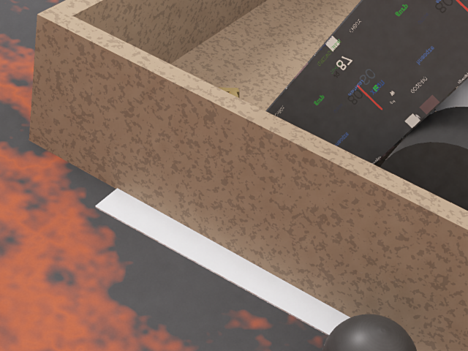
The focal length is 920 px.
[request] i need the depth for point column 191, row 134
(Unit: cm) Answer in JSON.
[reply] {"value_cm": 42.3}
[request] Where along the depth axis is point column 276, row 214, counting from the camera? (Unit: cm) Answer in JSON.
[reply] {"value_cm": 41.9}
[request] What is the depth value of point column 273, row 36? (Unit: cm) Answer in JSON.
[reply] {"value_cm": 61.3}
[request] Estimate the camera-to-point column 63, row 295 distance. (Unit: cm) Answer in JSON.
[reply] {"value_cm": 40.3}
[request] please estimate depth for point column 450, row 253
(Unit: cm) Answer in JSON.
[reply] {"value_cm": 38.0}
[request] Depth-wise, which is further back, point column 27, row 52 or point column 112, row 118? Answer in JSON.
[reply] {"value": "point column 27, row 52"}
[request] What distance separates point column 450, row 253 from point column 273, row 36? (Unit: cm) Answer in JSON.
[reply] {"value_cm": 27.2}
